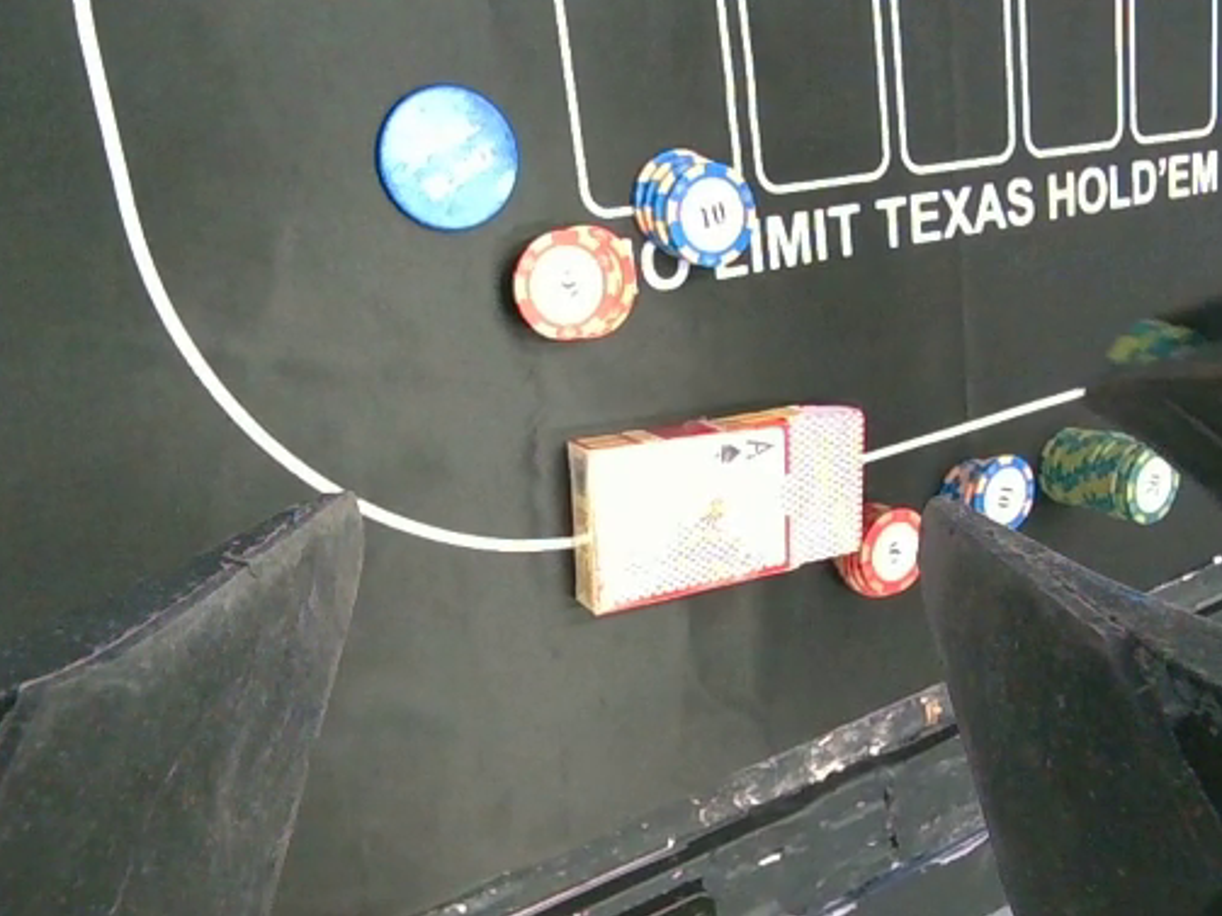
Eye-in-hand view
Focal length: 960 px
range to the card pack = 15.0 in
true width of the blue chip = 1.9 in
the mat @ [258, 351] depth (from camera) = 12.4 in
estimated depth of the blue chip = 12.9 in
